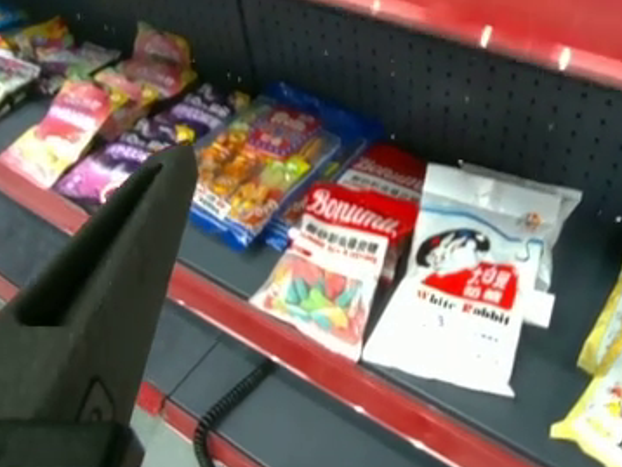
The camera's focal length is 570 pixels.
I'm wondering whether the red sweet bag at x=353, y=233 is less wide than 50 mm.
no
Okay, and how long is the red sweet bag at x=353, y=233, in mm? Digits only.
166
